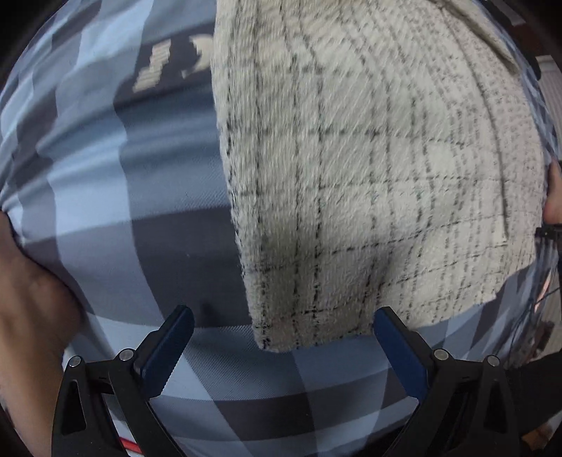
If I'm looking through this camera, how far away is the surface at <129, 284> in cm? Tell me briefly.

10.5 centimetres from the camera.

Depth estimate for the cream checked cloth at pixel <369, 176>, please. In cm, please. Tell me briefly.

10.3 centimetres.

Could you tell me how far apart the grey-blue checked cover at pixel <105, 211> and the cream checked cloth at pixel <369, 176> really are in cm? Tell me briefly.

roughly 15.0 centimetres

